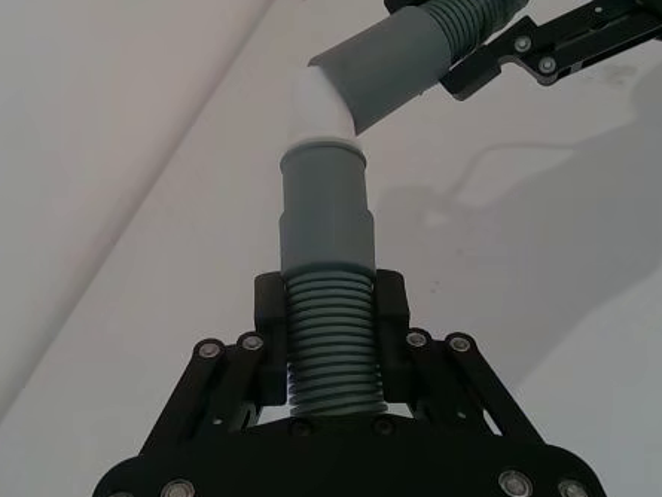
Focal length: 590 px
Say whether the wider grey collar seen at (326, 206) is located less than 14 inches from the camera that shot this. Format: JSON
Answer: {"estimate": true}
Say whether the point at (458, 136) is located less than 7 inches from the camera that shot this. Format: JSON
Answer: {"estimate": false}
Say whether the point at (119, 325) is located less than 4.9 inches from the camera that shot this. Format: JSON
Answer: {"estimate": false}
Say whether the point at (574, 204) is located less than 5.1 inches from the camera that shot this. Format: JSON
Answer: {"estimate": false}
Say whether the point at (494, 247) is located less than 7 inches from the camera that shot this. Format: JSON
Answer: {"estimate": false}
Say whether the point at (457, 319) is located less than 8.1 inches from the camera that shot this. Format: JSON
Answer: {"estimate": false}
